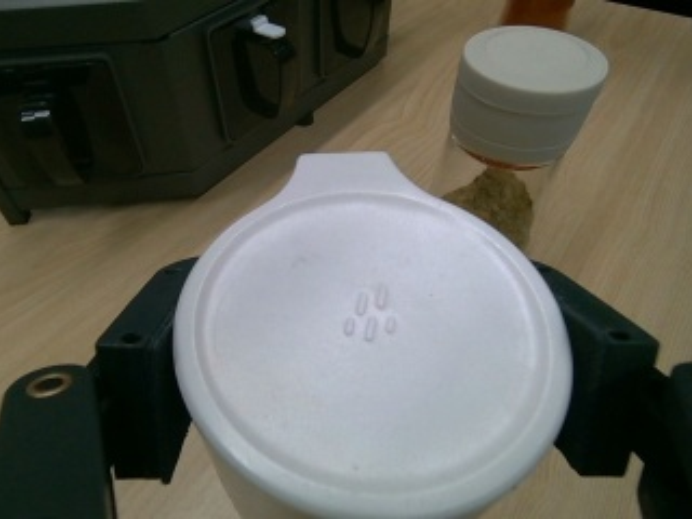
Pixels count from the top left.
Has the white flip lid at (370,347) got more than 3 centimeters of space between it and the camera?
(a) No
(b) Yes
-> b
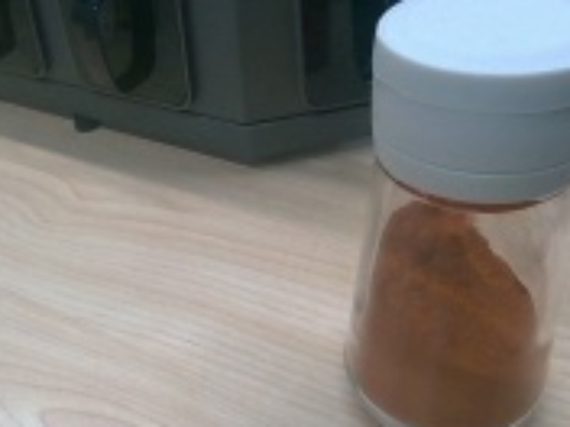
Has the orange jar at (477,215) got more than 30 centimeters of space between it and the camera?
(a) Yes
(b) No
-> b
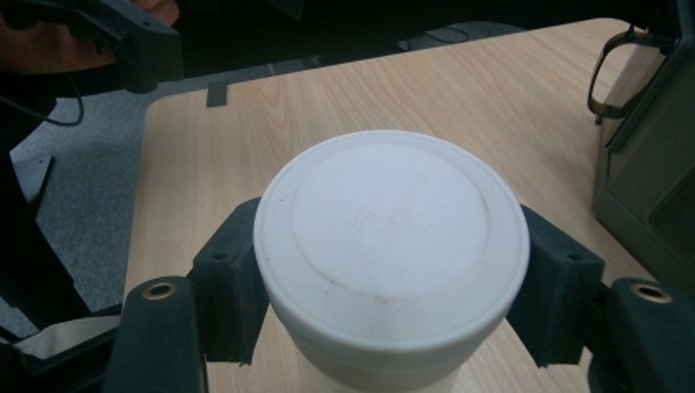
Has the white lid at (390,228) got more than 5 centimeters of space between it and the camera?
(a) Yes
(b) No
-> a
